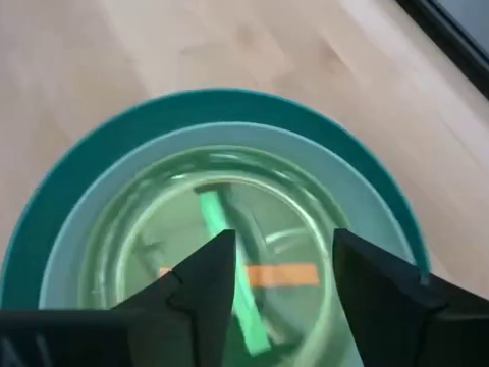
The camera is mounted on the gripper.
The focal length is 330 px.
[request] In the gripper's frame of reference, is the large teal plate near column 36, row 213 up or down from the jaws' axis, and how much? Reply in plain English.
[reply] Shift 2.8 cm down.
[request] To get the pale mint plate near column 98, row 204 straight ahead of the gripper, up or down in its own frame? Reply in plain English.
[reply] It's down in the gripper's frame.
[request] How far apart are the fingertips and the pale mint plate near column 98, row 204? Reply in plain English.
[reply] approx 12.7 cm
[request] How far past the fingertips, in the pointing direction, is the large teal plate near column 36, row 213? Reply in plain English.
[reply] 7.9 cm from the fingertips.
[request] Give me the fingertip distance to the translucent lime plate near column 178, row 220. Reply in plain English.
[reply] 11.5 cm from the fingertips.
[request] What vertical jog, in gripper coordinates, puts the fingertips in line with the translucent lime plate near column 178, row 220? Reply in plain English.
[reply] The gripper should go 3.9 cm down.
